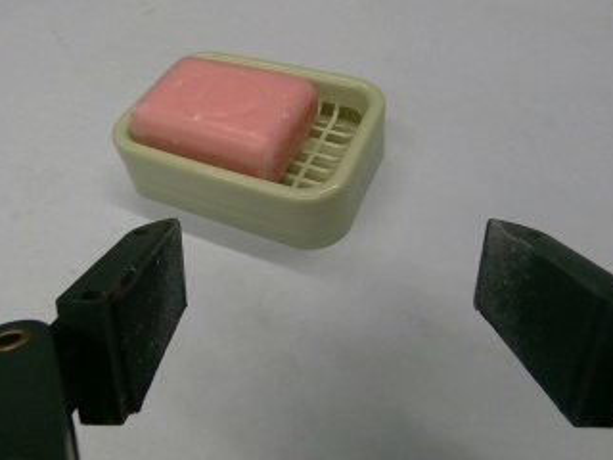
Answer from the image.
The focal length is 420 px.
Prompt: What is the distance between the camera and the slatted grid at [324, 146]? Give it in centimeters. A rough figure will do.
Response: ~21 cm

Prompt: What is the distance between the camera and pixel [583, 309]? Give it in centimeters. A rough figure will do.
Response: ~7 cm

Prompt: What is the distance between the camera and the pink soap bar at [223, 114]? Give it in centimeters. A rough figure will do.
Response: ~18 cm

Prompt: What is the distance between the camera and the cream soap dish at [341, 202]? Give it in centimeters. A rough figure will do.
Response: ~18 cm

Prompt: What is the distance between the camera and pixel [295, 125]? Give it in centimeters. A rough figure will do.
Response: ~19 cm

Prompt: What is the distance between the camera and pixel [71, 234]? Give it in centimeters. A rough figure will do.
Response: ~21 cm

